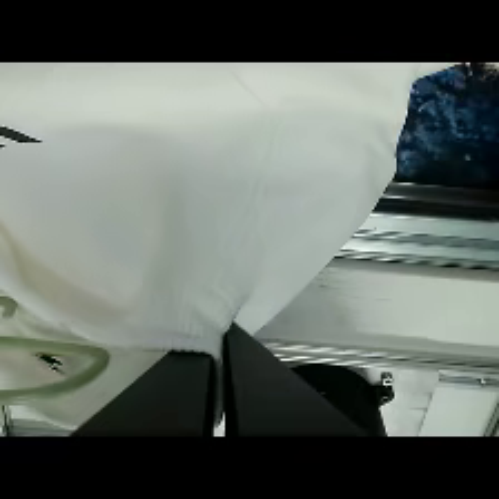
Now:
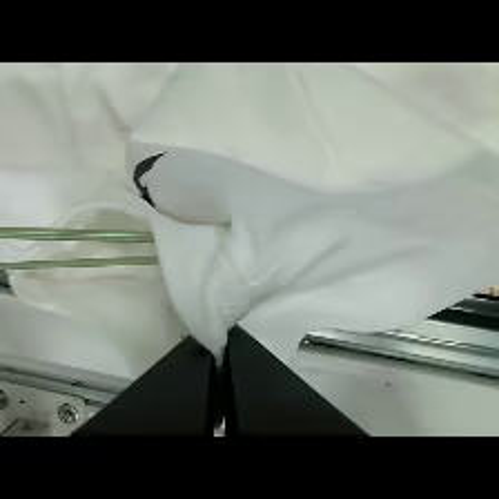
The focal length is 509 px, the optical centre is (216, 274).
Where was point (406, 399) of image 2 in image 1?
[343, 301]
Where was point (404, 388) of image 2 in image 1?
[341, 290]
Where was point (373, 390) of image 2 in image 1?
[308, 296]
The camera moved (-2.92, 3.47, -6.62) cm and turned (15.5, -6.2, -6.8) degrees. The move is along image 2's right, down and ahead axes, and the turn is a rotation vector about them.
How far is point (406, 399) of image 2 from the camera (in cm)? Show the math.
Match in image 1: (343, 301)
Lens distortion: small
Without the rotation = (343, 301) rotated by (-15.5, 6.2, 6.8) degrees = (400, 468)
Shift in y = 468 − 399 = 69 px
Pixels from centre = 468 − 274 = 194 px
Depth = (focal length × move down − pixels from centre × move ahead) ÷ shift = (509 × 3.47 − 194 × (-6.62)) ÷ 69 = (1766.23 − (-1284.28)) ÷ 69 = 3050.51 ÷ 69 = 44.2 cm
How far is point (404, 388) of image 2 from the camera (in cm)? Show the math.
Match in image 1: (341, 290)
Lens distortion: small
Without the rotation = (341, 290) rotated by (-15.5, 6.2, 6.8) degrees = (398, 455)
Shift in y = 455 − 388 = 67 px
Pixels from centre = 455 − 274 = 181 px
Depth = (focal length × move down − pixels from centre × move ahead) ÷ shift = (509 × 3.47 − 181 × (-6.62)) ÷ 67 = (1766.23 − (-1198.22)) ÷ 67 = 2964.45 ÷ 67 = 44.2 cm
